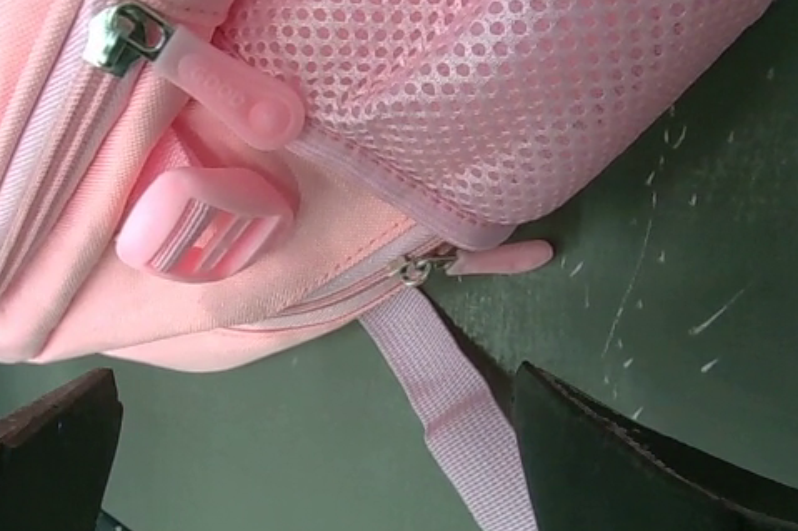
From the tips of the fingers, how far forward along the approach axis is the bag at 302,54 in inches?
1.4
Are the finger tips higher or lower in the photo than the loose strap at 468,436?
higher
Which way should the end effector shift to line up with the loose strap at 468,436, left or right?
right
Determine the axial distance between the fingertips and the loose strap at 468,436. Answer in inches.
0.4
